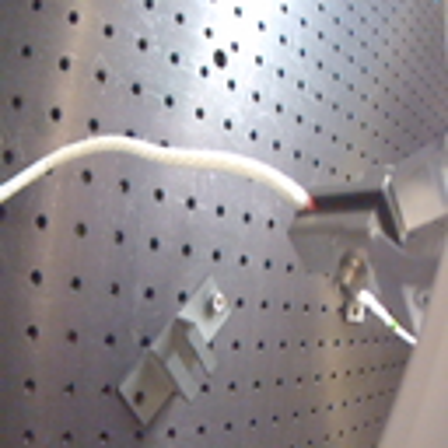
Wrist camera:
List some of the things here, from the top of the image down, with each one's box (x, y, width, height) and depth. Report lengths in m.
grey metal bracket: [119, 276, 112, 148], 0.241 m
metal screw: [210, 290, 18, 25], 0.266 m
grey metal bracket: [343, 298, 21, 24], 0.368 m

